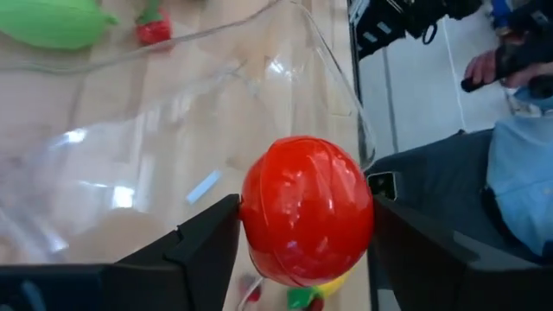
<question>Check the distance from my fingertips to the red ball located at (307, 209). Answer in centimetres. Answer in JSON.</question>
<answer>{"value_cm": 2.6}</answer>
